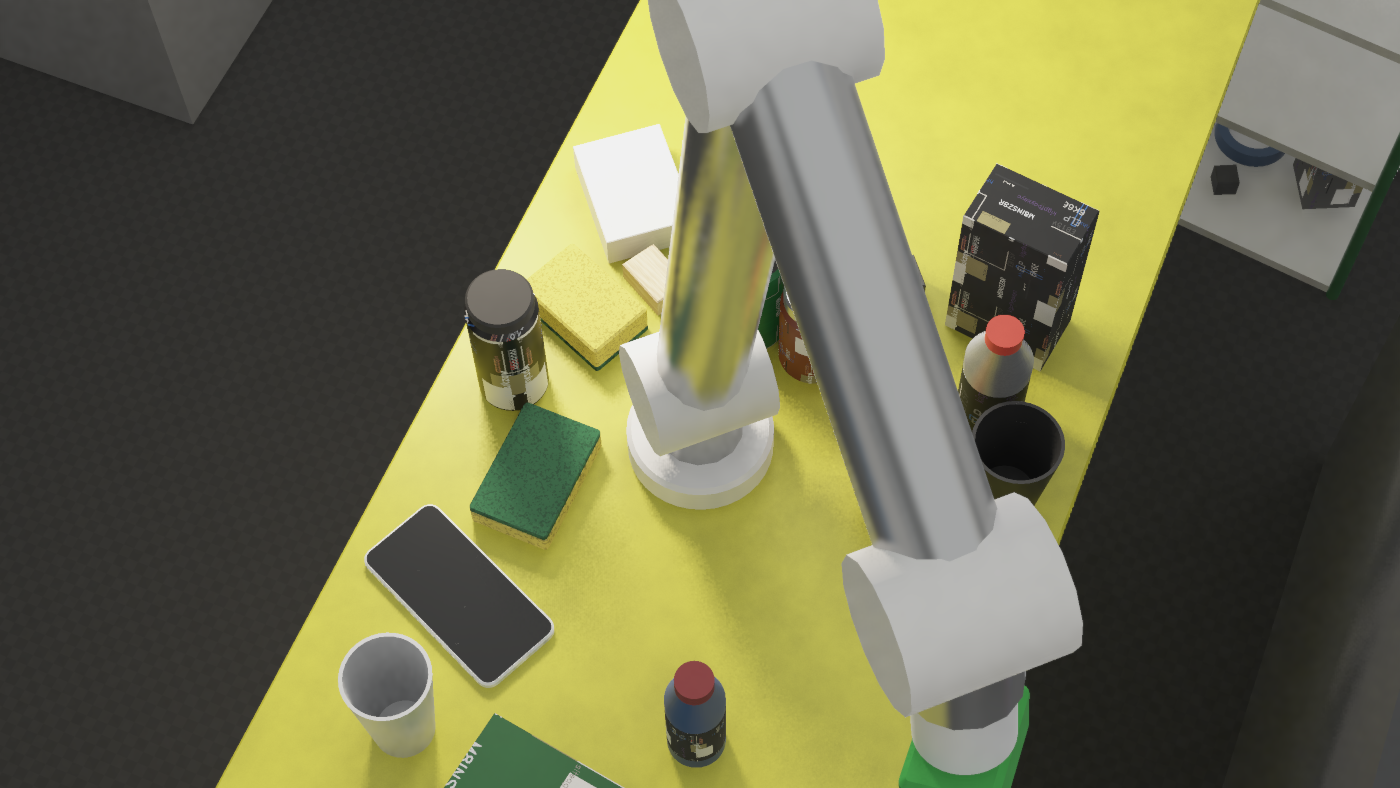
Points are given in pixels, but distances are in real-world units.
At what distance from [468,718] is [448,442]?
0.813 feet

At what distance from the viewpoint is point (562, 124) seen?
309.8 centimetres

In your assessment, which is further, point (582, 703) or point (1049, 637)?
point (582, 703)

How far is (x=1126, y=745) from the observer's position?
2647 mm

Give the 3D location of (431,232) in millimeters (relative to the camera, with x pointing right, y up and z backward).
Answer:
(-368, 221, -3013)

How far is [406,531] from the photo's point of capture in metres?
1.805

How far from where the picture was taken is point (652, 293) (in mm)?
1895

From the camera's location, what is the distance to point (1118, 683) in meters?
2.685

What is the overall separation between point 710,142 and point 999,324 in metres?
0.530

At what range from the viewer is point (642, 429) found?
1.818 meters

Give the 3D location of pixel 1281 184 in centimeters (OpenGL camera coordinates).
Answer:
(79.9, 28.8, -301.7)

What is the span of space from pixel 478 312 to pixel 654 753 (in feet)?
1.230

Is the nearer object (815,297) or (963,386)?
(815,297)

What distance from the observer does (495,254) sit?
9.825 feet

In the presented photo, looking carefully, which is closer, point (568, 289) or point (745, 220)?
point (745, 220)

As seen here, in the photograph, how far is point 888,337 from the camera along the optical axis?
1160 mm

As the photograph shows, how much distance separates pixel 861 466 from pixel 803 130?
0.181m

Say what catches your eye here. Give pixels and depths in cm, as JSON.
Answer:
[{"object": "cup", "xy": [1019, 448], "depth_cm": 180.9}, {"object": "bottle", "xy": [995, 367], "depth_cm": 174.7}]
